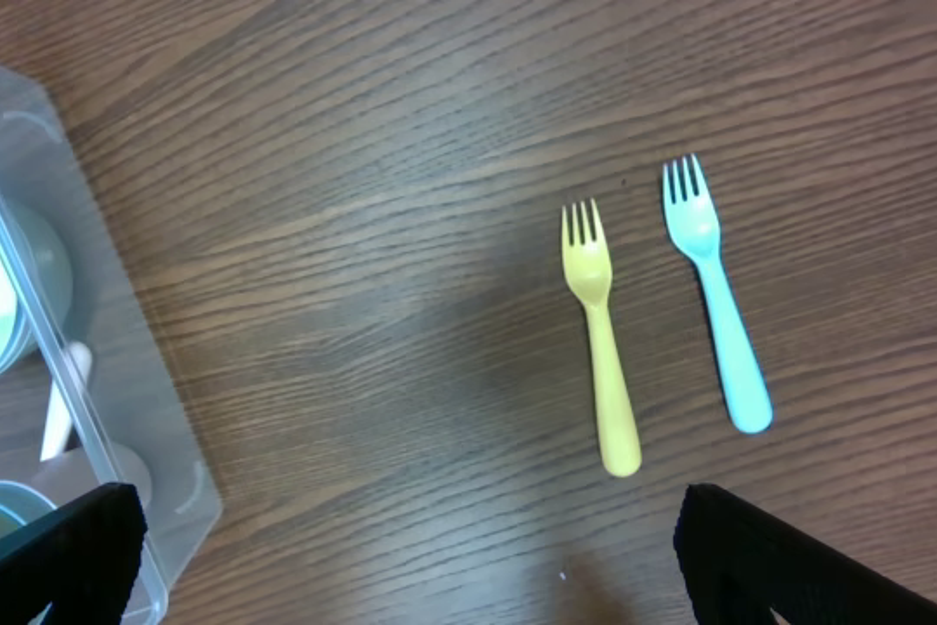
Would rotating the camera to the left push the pale blue fork near (689, 205) further from the centre of view?
yes
Suppose the picture were reflected as in a mirror. Where would the yellow fork near (589, 275) sit relative to the gripper, left or right?
left
